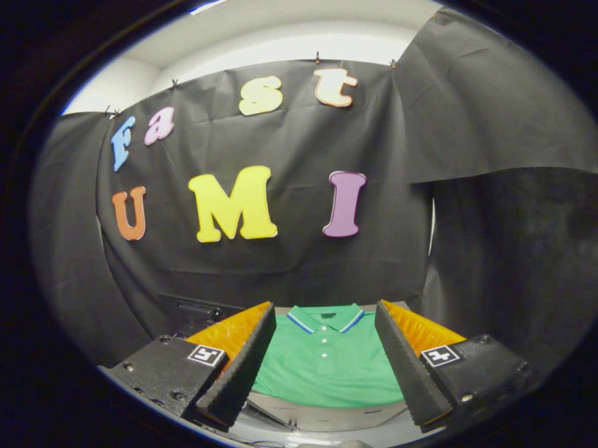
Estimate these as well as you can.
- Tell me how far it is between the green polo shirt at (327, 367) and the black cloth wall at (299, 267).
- Close to 591 millimeters.
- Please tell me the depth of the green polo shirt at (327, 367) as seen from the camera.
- Estimated at 245 millimeters.
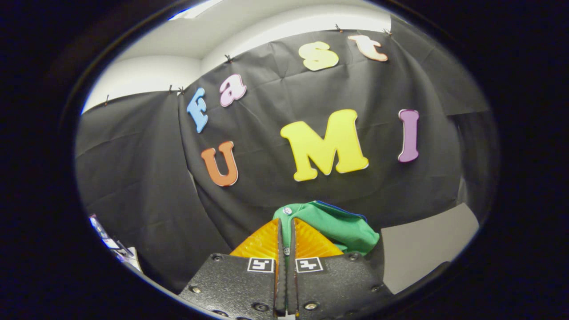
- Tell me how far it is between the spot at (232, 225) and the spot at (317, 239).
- Close to 1065 millimeters.
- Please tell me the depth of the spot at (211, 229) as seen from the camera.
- Estimated at 848 millimeters.
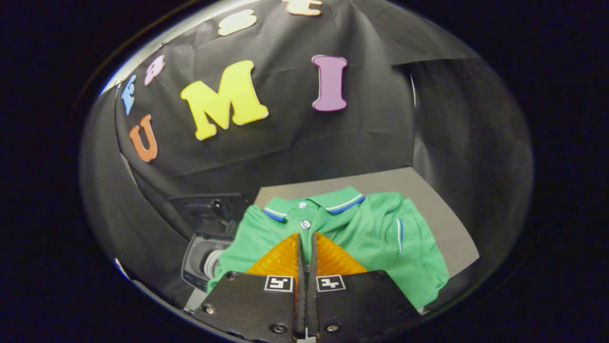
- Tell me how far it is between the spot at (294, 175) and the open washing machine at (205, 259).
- Close to 618 millimeters.
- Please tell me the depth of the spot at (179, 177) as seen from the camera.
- Estimated at 656 millimeters.
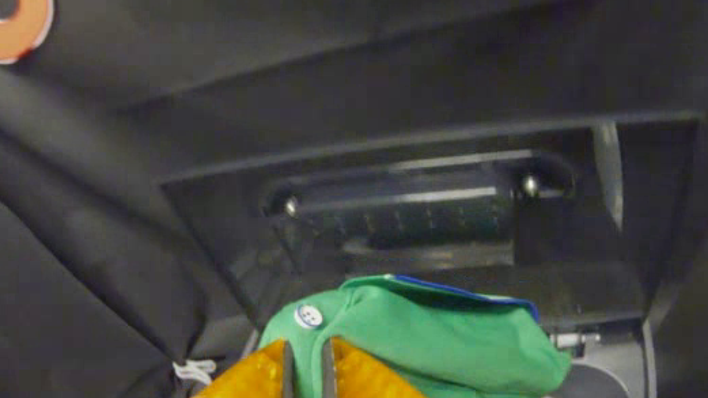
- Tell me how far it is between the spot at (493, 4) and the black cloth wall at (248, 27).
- Close to 309 millimeters.
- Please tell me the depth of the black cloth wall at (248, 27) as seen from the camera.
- Estimated at 502 millimeters.
